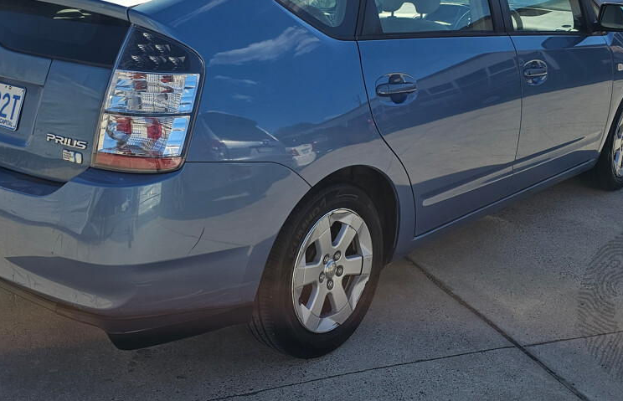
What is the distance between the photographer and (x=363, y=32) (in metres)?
2.87

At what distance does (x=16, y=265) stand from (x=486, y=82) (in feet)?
6.72

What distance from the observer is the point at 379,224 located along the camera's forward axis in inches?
122

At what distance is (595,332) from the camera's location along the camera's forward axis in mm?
3353

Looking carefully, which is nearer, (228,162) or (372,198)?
(228,162)

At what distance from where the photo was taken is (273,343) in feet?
9.46

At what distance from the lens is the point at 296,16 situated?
2.66 m

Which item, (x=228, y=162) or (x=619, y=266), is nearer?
(x=228, y=162)

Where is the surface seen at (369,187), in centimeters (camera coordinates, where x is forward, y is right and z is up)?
(306, 23, 5)

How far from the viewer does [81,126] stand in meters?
2.33

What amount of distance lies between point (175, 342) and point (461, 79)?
1584 mm

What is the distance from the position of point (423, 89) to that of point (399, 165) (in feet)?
1.04

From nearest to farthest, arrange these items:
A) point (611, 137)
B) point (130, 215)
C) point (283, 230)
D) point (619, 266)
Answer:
point (130, 215) < point (283, 230) < point (619, 266) < point (611, 137)

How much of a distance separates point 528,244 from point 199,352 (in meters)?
2.00

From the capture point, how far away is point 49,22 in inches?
97.7

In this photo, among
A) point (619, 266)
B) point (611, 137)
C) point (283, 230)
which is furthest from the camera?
point (611, 137)

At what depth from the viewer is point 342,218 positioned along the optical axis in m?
2.88

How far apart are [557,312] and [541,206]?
4.68 feet

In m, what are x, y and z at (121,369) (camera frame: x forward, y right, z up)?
(2.92, -0.70, -0.62)

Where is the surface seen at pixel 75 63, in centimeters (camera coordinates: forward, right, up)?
(236, -72, 42)

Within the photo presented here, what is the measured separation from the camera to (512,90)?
3.57m

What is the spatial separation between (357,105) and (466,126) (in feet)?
2.45

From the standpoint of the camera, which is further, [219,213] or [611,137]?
[611,137]
